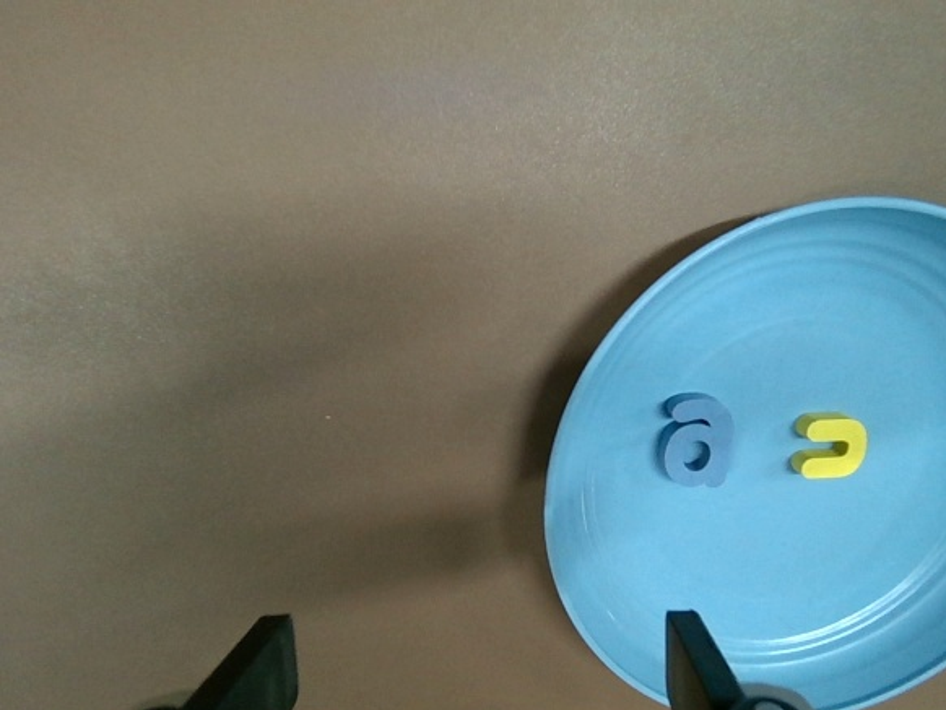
EE vertical move in image to aim at the blue plate at pixel (886, 312): up
the blue plate at pixel (886, 312) L/R of the gripper: right
sensor-to-blue plate at pixel (886, 312) distance: 0.220m
